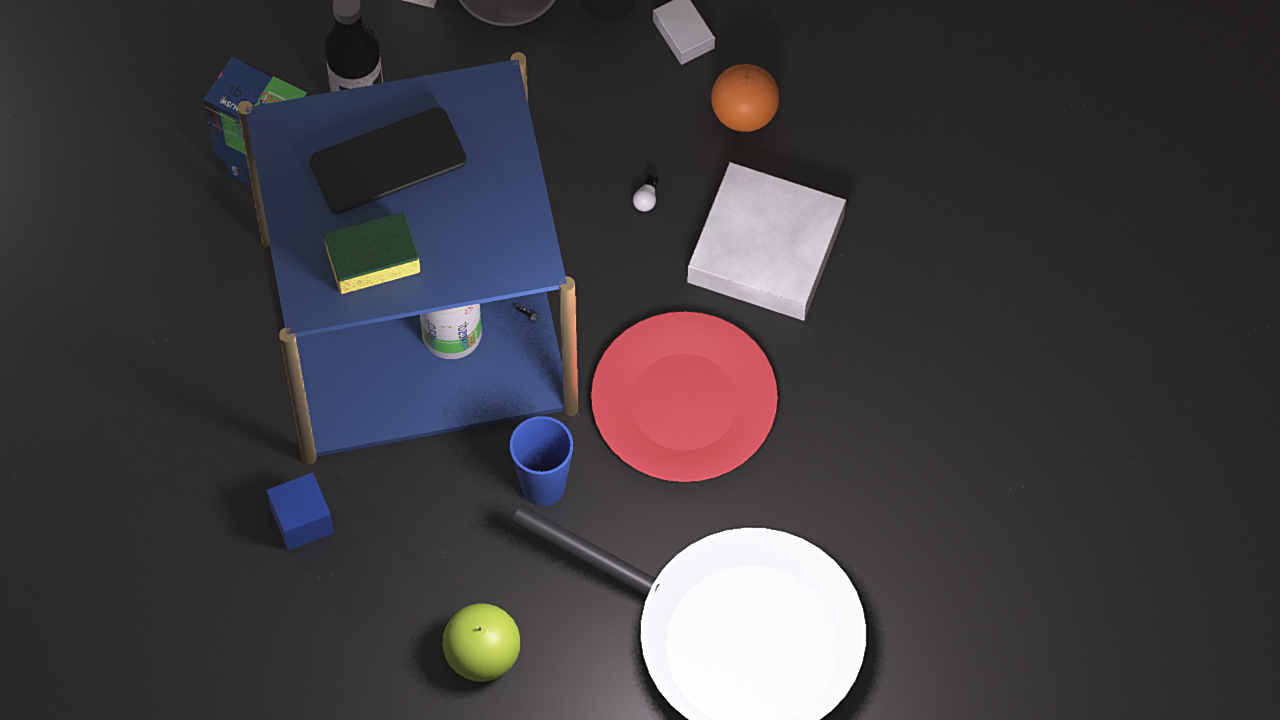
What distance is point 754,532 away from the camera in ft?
14.538

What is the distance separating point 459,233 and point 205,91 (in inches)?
22.08

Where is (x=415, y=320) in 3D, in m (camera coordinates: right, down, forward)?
(-0.250, -0.044, 4.571)

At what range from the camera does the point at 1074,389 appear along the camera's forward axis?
4549 millimetres

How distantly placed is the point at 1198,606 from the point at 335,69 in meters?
1.119

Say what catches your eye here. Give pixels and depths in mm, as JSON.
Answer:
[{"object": "cup", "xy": [542, 458], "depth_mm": 4487}, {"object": "phone", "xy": [387, 160], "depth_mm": 4293}]

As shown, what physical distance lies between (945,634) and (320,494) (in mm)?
691

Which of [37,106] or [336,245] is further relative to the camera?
[37,106]

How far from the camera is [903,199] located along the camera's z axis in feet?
15.243

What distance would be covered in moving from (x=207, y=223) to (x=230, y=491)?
329mm

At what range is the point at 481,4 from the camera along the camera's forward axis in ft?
15.559

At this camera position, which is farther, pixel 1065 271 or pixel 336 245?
pixel 1065 271

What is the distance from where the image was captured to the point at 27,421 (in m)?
4.530

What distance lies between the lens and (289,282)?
4244mm

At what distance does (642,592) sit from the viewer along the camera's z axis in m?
4.408

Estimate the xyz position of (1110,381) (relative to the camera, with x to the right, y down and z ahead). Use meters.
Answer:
(0.521, 0.024, 4.553)

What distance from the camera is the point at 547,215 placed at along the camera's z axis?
427.6 centimetres
